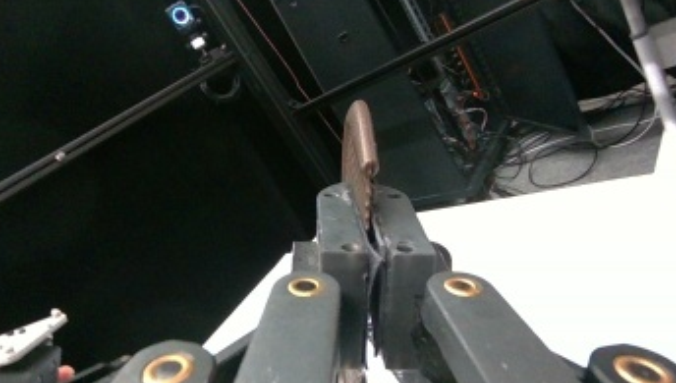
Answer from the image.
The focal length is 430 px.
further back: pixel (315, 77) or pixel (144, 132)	pixel (315, 77)
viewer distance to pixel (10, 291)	1.08 metres
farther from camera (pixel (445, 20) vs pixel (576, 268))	pixel (445, 20)
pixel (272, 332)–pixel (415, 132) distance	1.69 metres
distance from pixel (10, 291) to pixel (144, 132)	0.58 metres
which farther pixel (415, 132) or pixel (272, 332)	pixel (415, 132)
